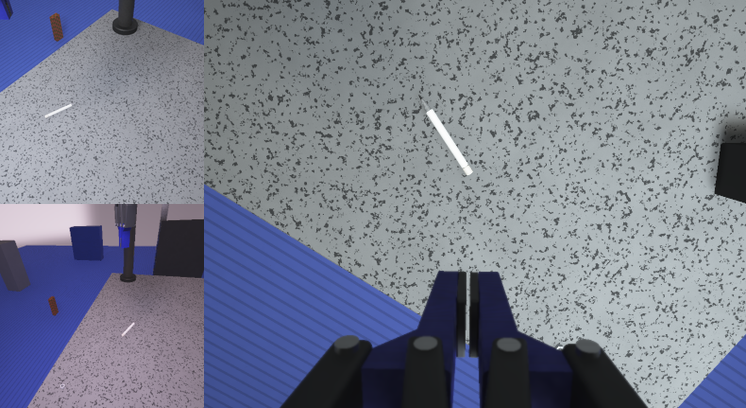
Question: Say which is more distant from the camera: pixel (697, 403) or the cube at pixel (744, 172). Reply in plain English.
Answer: Looking at pixel (697, 403) and the cube at pixel (744, 172), the one further back is pixel (697, 403).

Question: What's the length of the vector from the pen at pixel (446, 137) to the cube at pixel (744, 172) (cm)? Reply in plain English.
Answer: Going straight from the pen at pixel (446, 137) to the cube at pixel (744, 172) covers 27.7 centimeters.

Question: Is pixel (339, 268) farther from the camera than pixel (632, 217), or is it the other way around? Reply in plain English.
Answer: Seen from the camera, of pixel (339, 268) and pixel (632, 217) the further one is pixel (339, 268).

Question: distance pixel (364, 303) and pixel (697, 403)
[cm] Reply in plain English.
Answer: The segment joining pixel (364, 303) and pixel (697, 403) has a length of 119.5 centimeters.

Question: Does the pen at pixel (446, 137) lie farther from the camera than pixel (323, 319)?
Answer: No.

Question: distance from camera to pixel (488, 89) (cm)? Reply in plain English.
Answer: The distance from the camera to pixel (488, 89) is 36.7 centimeters.

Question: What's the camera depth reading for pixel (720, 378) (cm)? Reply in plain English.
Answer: The distance from the camera to pixel (720, 378) is 132.3 centimeters.

